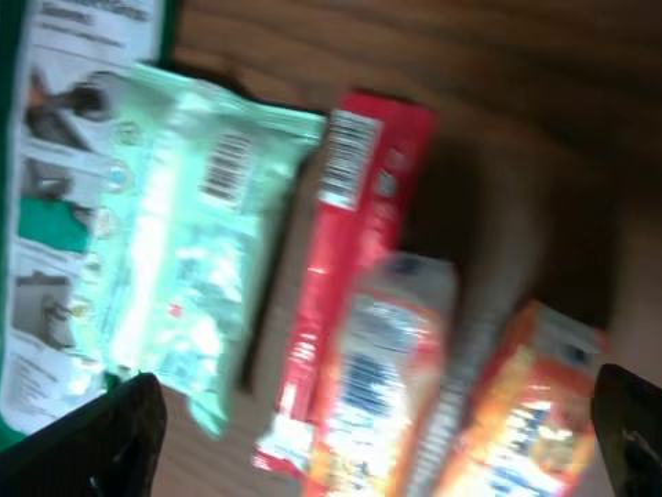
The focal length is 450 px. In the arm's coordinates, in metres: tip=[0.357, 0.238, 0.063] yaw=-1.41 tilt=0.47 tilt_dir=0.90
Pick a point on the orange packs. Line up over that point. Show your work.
Orange packs: pixel (381, 373)
Going straight down, the gripper lands at: (395, 377)
Error right in the picture ≈ -0.004 m
Error up in the picture ≈ 0.001 m
Picture right, in the arm's axes = (cos(yaw), sin(yaw)) = (cos(-1.41), sin(-1.41)) = (0.160, -0.987)
Picture up, in the arm's axes = (-sin(yaw), cos(yaw)) = (0.987, 0.160)
Move = error right × picture right + error up × picture up = -0.004 × (0.160, -0.987) + 0.001 × (0.987, 0.160) = (0.000, 0.004) m
New position = tip + move = (0.357, 0.238) + (0.000, 0.004) = (0.357, 0.242) m
Distance to move = √(0.000² + 0.004²) = 0.004 m
Lined up to begin with (within 0.02 m)? 0.004 < 0.02, so yes
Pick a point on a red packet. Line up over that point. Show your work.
Red packet: pixel (345, 249)
Going straight down, the gripper lands at: (395, 377)
Error right in the picture ≈ -0.030 m
Error up in the picture ≈ 0.028 m
Picture right, in the arm's axes = (cos(yaw), sin(yaw)) = (cos(-1.41), sin(-1.41)) = (0.160, -0.987)
Picture up, in the arm's axes = (-sin(yaw), cos(yaw)) = (0.987, 0.160)
Move = error right × picture right + error up × picture up = -0.030 × (0.160, -0.987) + 0.028 × (0.987, 0.160) = (0.023, 0.034) m
New position = tip + move = (0.357, 0.238) + (0.023, 0.034) = (0.380, 0.272) m
Distance to move = √(0.023² + 0.034²) = 0.041 m
Lined up to begin with (within 0.02 m)? 0.041 ≥ 0.02, so no
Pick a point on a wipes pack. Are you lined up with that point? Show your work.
Wipes pack: pixel (195, 236)
Going straight down, the gripper lands at: (395, 377)
Error right in the picture ≈ -0.084 m
Error up in the picture ≈ 0.032 m
Picture right, in the arm's axes = (cos(yaw), sin(yaw)) = (cos(-1.41), sin(-1.41)) = (0.160, -0.987)
Picture up, in the arm's axes = (-sin(yaw), cos(yaw)) = (0.987, 0.160)
Move = error right × picture right + error up × picture up = -0.084 × (0.160, -0.987) + 0.032 × (0.987, 0.160) = (0.018, 0.088) m
New position = tip + move = (0.357, 0.238) + (0.018, 0.088) = (0.375, 0.326) m
Distance to move = √(0.018² + 0.088²) = 0.090 m
Lined up (within 0.02 m)? 0.090 ≥ 0.02, so no
